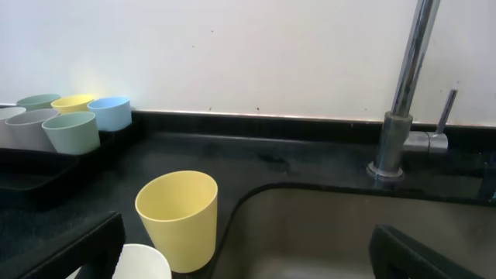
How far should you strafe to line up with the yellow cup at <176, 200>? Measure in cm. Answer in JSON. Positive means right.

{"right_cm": -8.1}

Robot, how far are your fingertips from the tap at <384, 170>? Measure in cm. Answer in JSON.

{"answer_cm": 36.6}

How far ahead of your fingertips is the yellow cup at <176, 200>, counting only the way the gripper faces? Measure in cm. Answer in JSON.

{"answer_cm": 14.5}

